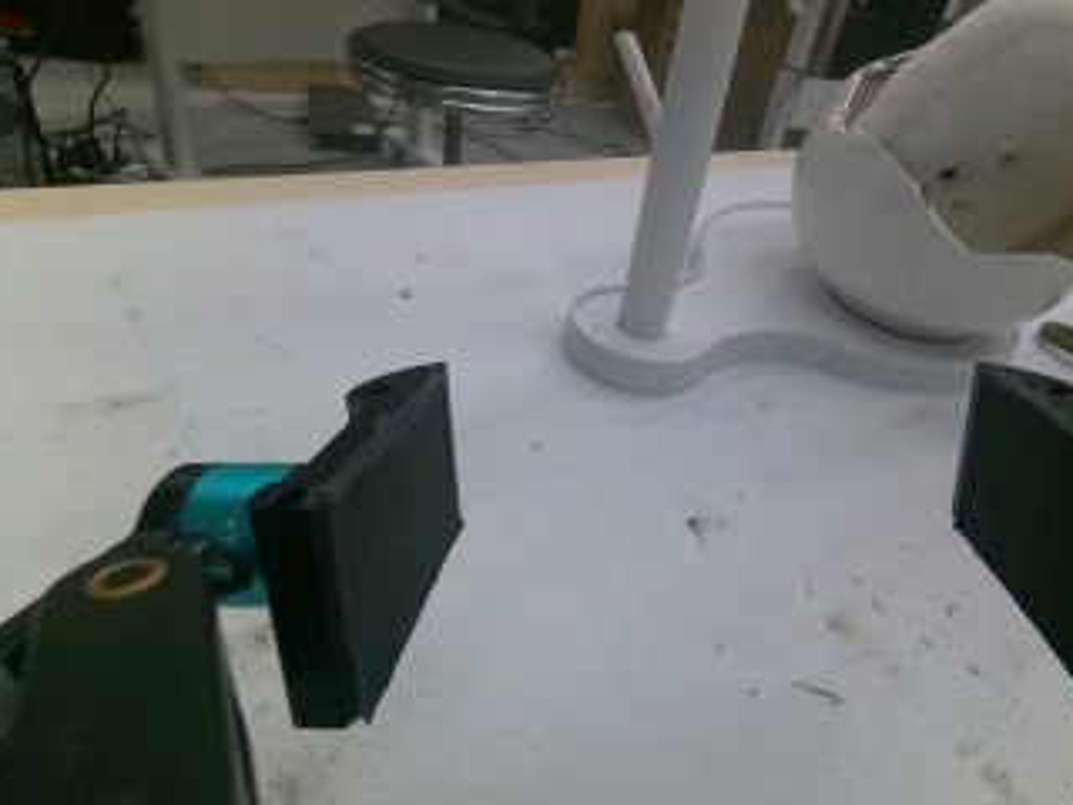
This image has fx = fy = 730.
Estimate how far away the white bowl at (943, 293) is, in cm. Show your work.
Physical size ≈ 12.6 cm
Edges: (805, 139), (1062, 298)
Apparent size = √((1062 - 805)² + (298 - 139)²) = 302 px
Distance from the camera = focal length · physical size / apparent size = 730 · 12.6 / 302 = 30.5 cm
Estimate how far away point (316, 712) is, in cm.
7.2
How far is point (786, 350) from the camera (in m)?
0.312
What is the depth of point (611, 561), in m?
0.208
